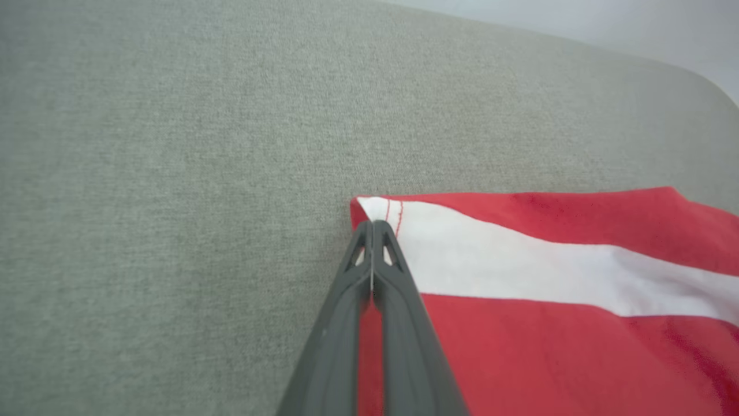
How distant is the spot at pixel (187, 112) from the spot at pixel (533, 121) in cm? 20.2 cm
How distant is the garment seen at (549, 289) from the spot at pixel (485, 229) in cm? 4.0 cm
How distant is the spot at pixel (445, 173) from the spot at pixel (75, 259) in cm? 15.7 cm
